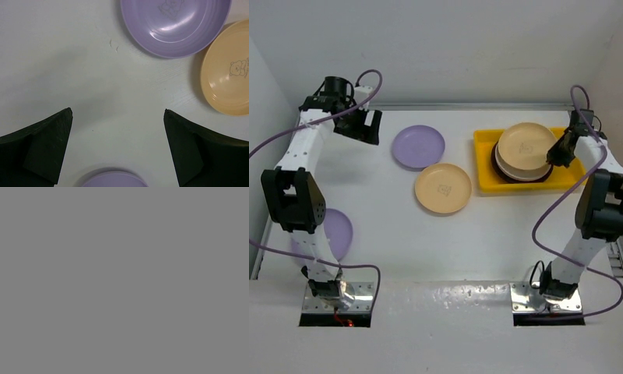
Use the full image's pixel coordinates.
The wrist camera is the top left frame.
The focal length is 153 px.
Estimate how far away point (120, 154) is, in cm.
36.0
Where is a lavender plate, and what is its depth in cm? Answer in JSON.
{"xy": [175, 23], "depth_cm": 28.9}
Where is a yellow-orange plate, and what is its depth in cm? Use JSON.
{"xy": [229, 78], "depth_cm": 32.7}
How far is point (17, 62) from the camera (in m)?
0.29
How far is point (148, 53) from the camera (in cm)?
30.5
